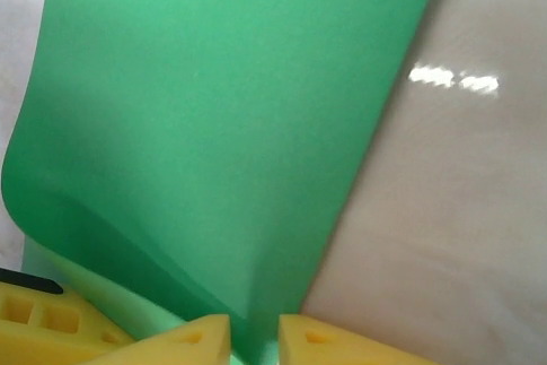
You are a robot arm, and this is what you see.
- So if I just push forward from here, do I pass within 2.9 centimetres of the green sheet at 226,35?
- Nope
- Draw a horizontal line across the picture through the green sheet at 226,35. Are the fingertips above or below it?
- Below
